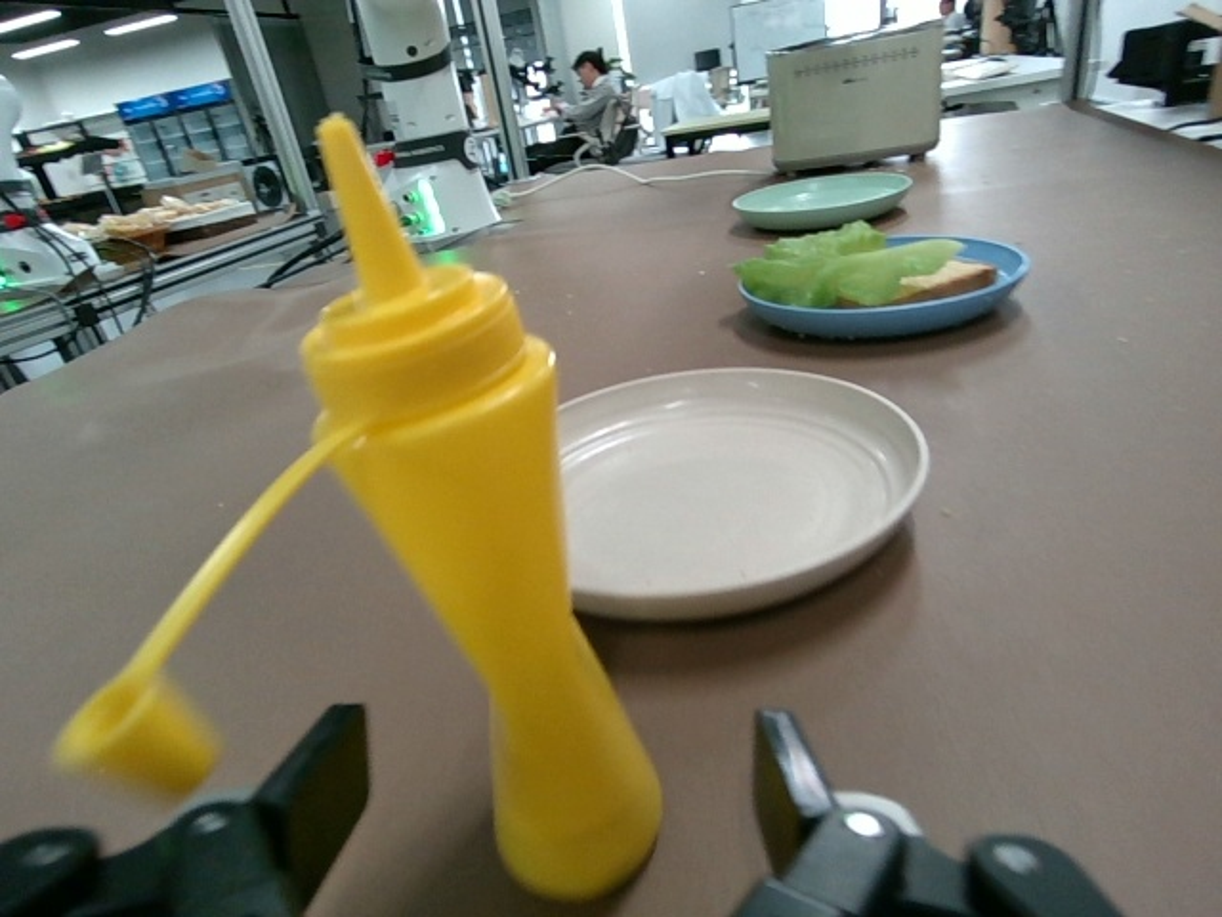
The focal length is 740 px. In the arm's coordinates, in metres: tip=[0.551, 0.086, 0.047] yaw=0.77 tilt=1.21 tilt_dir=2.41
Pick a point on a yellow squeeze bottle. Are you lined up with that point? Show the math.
Yellow squeeze bottle: at (422, 362)
Where the gripper would land if lowered straight down: (567, 730)
Offset right in the picture ≈ -0.002 m
Offset up in the picture ≈ -0.013 m (measured parallel to the ground, though from here the point appears above the landing spot)
Picture right, in the arm's axes = (cos(yaw), sin(yaw)) = (cos(0.77), sin(0.77)) = (0.718, 0.696)
Picture up, in the arm's axes = (-sin(yaw), cos(yaw)) = (-0.696, 0.718)
Move = offset right · picture right + offset up · picture up = -0.002 · (0.718, 0.696) + (-0.013) · (-0.696, 0.718) = (0.008, -0.011) m
New position = tip + move = (0.551, 0.086) + (0.008, -0.011) = (0.559, 0.075) m
Length of the move = √(0.008² + (-0.011)²) = 0.014 m
Lined up (within 0.02 m)? 0.014 < 0.02, so yes
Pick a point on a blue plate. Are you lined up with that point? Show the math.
Blue plate: at (905, 319)
Where the gripper would land if lowered straight down: (567, 730)
Offset right in the picture ≈ 0.189 m
Offset up in the picture ≈ 0.323 m
Picture right, in the arm's axes = (cos(yaw), sin(yaw)) = (cos(0.77), sin(0.77)) = (0.718, 0.696)
Picture up, in the arm's axes = (-sin(yaw), cos(yaw)) = (-0.696, 0.718)
Move = offset right · picture right + offset up · picture up = 0.189 · (0.718, 0.696) + 0.323 · (-0.696, 0.718) = (-0.089, 0.363) m
New position = tip + move = (0.551, 0.086) + (-0.089, 0.363) = (0.462, 0.449) m
Length of the move = √((-0.089)² + 0.363²) = 0.374 m
Lined up (within 0.02 m)? 0.374 ≥ 0.02, so no
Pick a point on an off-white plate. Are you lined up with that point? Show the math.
Off-white plate: at (728, 491)
Where the gripper would land if lowered straight down: (567, 730)
Offset right in the picture ≈ 0.055 m
Offset up in the picture ≈ 0.165 m
Picture right, in the arm's axes = (cos(yaw), sin(yaw)) = (cos(0.77), sin(0.77)) = (0.718, 0.696)
Picture up, in the arm's axes = (-sin(yaw), cos(yaw)) = (-0.696, 0.718)
Move = offset right · picture right + offset up · picture up = 0.055 · (0.718, 0.696) + 0.165 · (-0.696, 0.718) = (-0.075, 0.157) m
New position = tip + move = (0.551, 0.086) + (-0.075, 0.157) = (0.476, 0.243) m
Length of the move = √((-0.075)² + 0.157²) = 0.174 m
Lined up (within 0.02 m)? 0.174 ≥ 0.02, so no
